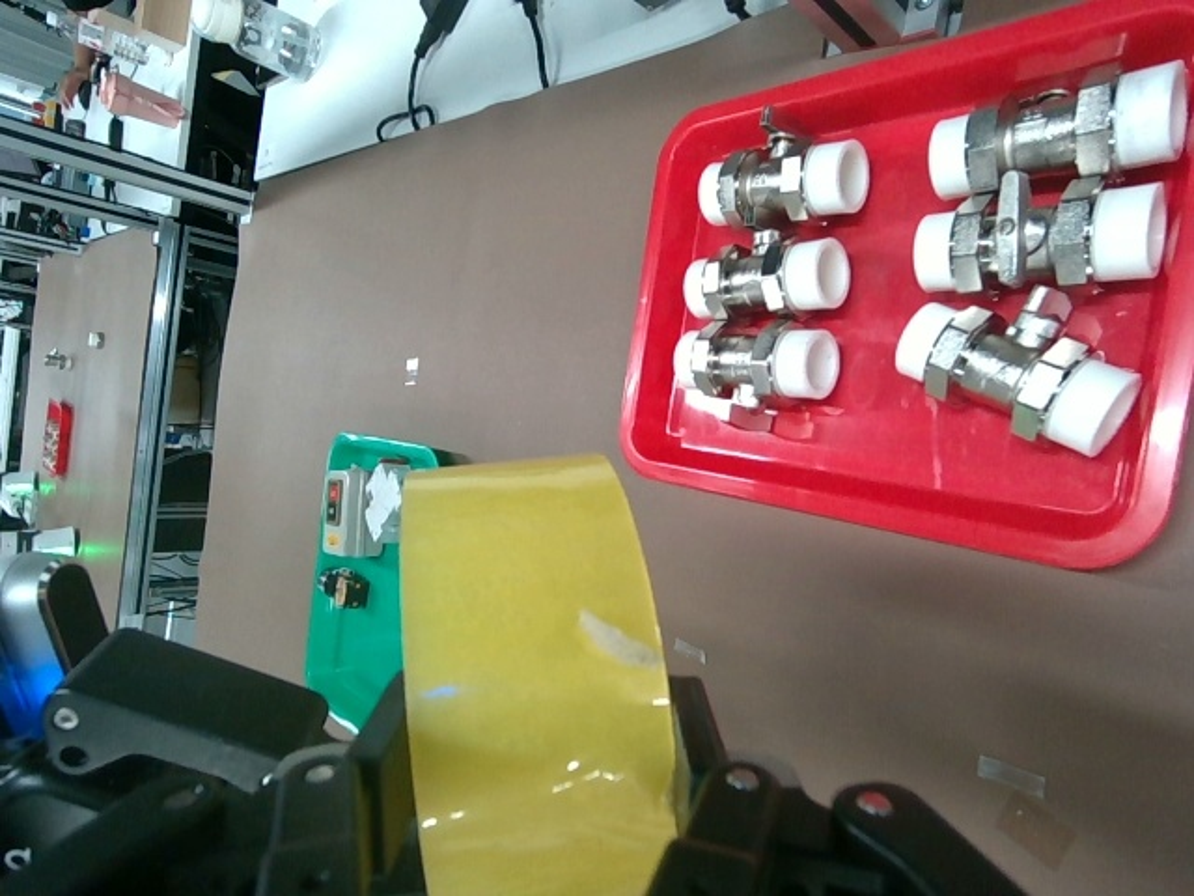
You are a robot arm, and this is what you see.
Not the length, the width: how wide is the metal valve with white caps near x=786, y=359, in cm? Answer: 4.7
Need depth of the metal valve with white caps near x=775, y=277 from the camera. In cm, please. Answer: 42.6
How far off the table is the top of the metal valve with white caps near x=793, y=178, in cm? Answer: 5.3
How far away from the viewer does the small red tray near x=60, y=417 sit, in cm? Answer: 259.9
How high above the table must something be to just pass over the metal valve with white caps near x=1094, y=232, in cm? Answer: 6.8
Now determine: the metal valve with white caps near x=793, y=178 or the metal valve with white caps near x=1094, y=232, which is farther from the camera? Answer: metal valve with white caps near x=793, y=178
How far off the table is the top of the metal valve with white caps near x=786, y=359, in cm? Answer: 5.1
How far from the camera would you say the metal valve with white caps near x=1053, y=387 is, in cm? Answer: 31.9
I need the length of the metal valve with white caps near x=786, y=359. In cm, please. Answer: 10.6
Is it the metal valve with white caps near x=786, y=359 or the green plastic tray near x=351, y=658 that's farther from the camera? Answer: green plastic tray
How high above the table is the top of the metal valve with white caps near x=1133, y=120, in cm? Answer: 5.2
